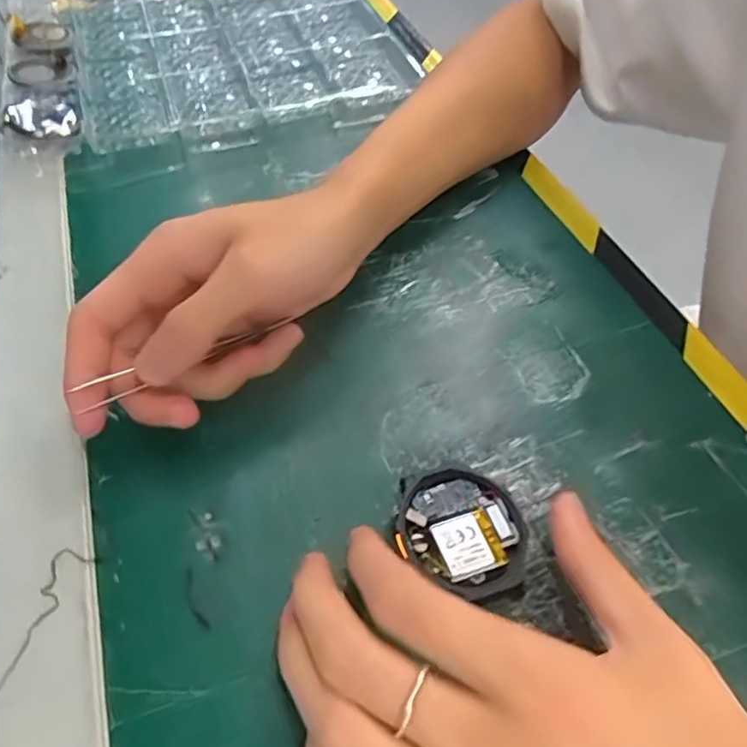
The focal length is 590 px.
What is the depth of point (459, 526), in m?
0.228
